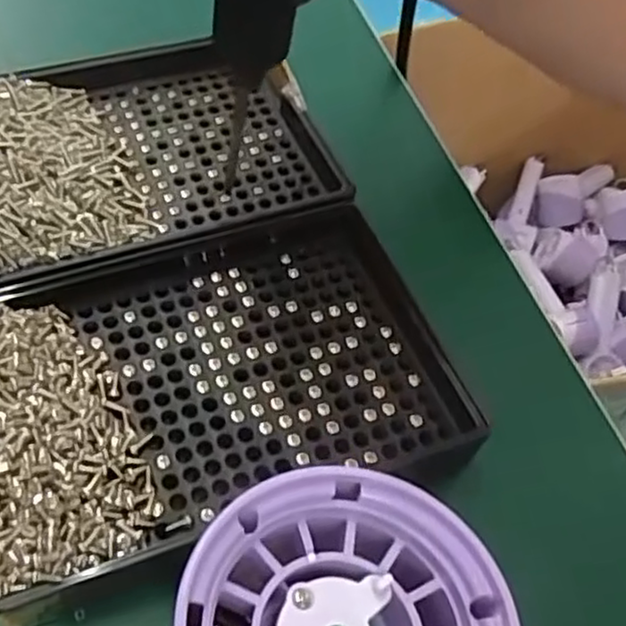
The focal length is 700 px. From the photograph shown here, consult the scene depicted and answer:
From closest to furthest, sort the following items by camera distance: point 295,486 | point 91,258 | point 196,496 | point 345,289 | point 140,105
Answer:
1. point 295,486
2. point 196,496
3. point 91,258
4. point 345,289
5. point 140,105

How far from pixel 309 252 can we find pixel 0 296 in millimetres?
97

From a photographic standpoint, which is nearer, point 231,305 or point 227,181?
point 231,305

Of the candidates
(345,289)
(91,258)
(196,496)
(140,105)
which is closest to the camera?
(196,496)

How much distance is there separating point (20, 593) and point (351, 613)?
0.247 ft

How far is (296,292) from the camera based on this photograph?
22.1cm

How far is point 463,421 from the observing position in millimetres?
194

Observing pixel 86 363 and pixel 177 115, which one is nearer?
pixel 86 363

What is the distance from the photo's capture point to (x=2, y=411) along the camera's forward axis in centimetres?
16.7

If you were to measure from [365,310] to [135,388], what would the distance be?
0.07 meters

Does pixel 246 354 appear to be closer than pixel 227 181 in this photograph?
Yes

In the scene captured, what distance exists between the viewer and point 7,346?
178mm

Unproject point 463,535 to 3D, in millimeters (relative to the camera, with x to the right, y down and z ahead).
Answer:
(29, 44, 137)

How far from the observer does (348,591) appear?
13.5 cm

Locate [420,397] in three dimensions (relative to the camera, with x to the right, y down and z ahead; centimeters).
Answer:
(3.1, 2.5, 20.6)

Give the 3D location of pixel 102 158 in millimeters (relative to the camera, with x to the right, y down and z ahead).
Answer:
(-71, -51, 235)

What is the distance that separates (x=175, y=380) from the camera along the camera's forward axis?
19.4 cm

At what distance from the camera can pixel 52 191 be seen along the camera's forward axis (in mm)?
213

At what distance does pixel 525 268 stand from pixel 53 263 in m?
0.93

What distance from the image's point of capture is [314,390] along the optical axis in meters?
0.20

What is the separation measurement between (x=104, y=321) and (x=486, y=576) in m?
0.13

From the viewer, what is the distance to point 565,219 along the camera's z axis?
1.12m

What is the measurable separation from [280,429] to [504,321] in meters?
0.10
